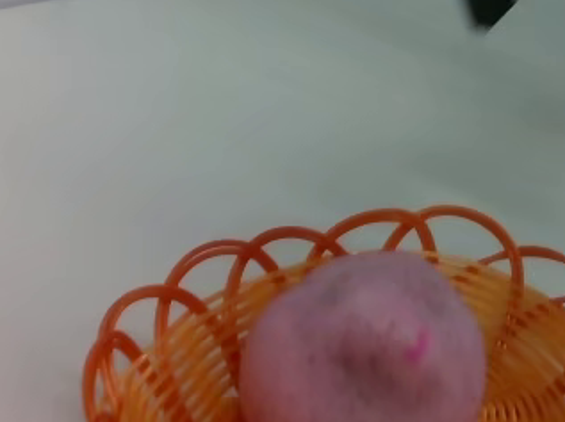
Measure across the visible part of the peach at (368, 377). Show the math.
Real span ~ 6.2 cm
Endpoints: (239, 377), (485, 377)
Apparent span = 485 - 239 = 246 px
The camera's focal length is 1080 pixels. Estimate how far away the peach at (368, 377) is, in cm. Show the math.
Depth = focal length * real span / apparent span = 1080 * 6.2 / 246 = 27.2 cm
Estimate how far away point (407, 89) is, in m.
0.562
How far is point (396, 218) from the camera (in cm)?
34.4
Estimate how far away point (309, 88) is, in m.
0.539
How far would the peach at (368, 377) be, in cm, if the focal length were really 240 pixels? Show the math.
Depth = focal length * real span / apparent span = 240 * 6.2 / 246 = 6.0 cm
